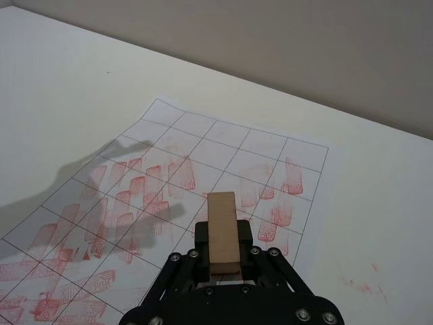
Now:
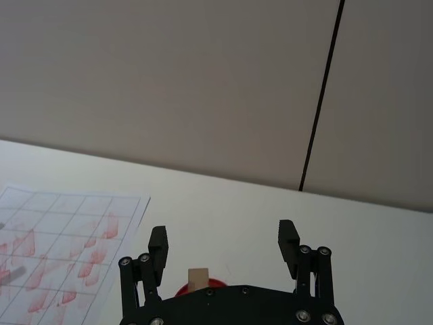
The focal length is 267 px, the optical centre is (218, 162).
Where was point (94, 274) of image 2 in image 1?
[280, 242]
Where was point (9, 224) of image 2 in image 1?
[160, 143]
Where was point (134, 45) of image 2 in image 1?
out of view
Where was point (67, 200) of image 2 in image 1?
[227, 128]
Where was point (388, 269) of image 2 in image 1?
out of view
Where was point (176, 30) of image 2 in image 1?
out of view
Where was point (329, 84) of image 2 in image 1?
out of view
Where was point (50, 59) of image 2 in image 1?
out of view
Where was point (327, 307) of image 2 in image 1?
on the gripper
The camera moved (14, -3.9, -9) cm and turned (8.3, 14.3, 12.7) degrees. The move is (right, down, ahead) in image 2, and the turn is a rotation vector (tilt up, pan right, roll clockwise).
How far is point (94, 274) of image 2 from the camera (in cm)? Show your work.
In image 1: (280, 242)
Lens distortion: small
Without the rotation = (280, 242) rotated by (-8.3, -14.3, -12.7) degrees = (235, 274)
Disparity in x = 235 - 94 = 141 px
Pixels from centre = 235 - 218 = 17 px
Depth = (focal length * move right - pixels from centre * move ahead) / disparity = (267 * 14 - 17 * (-9)) / 141 = (3738 - (-153)) / 141 = 3891 / 141 = 27.6 cm
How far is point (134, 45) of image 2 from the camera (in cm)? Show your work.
In image 1: out of view, so can't triangulate
Depth by eye: about 33.0 cm
